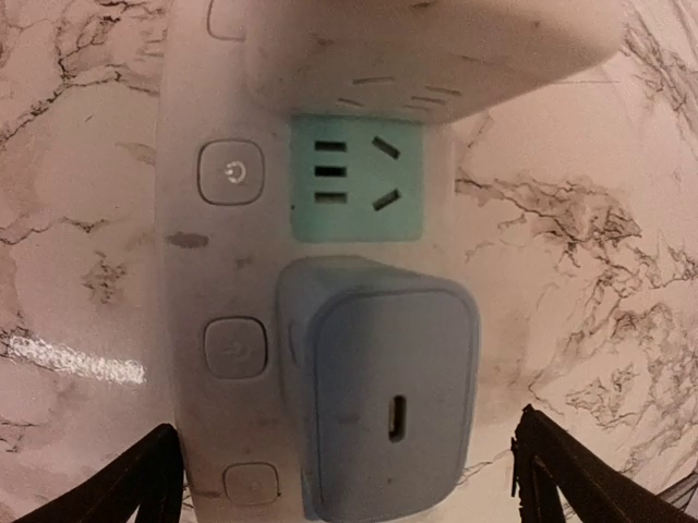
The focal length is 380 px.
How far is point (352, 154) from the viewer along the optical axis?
0.275 feet

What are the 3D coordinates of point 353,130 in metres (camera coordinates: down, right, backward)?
(-0.029, 0.003, -0.083)

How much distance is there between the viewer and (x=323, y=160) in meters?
0.082

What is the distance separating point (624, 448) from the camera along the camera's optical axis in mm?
185

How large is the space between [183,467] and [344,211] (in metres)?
0.084

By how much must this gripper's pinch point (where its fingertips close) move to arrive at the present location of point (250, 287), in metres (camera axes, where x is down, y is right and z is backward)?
(-0.045, -0.021, 0.012)

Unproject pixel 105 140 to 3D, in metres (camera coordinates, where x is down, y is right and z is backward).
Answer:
(-0.038, -0.074, -0.100)

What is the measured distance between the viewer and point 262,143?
0.079 m

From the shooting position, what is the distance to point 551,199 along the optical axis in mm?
144

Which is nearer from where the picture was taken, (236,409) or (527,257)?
(236,409)

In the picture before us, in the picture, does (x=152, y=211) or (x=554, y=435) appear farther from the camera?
(x=152, y=211)

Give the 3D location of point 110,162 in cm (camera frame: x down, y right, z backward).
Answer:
(-3.0, -7.2, -10.1)

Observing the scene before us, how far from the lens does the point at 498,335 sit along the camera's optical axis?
0.465 ft

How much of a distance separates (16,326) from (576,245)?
0.749 feet

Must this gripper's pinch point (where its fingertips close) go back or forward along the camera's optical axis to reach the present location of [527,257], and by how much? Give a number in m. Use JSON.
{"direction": "forward", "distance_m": 0.049}

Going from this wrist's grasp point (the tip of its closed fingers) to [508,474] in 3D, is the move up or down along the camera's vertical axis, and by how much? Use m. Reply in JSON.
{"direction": "down", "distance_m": 0.055}

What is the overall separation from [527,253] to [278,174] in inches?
4.34

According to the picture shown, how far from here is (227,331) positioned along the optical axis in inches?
3.22

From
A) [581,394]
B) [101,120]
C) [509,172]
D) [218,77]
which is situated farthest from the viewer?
[581,394]

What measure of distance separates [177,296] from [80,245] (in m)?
0.053

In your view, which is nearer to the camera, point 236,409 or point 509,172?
point 236,409

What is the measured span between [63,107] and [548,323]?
20.7 centimetres

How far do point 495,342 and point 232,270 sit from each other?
11.0 cm

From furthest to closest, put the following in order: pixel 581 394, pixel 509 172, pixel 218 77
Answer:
pixel 581 394 > pixel 509 172 > pixel 218 77

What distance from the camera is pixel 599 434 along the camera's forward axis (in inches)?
6.76

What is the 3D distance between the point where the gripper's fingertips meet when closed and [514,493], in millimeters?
131

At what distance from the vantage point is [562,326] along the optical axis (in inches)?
5.97
